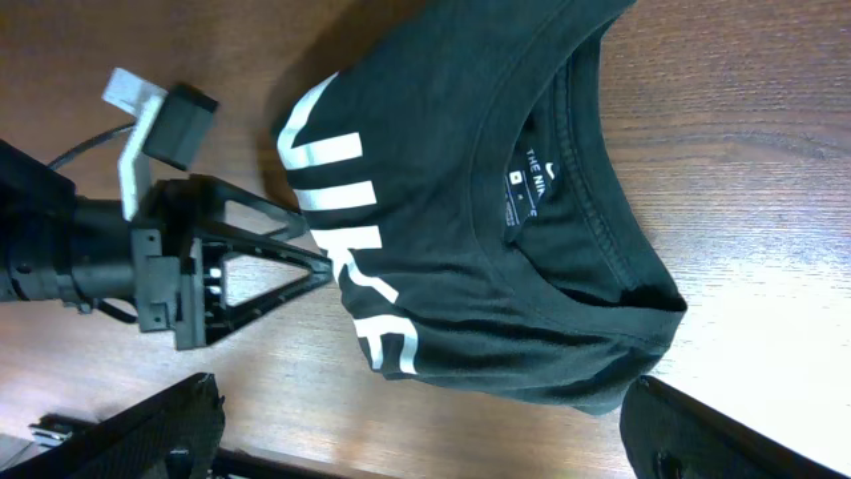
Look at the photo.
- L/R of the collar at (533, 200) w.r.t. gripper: Right
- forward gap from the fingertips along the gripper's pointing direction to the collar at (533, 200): 0.17 m
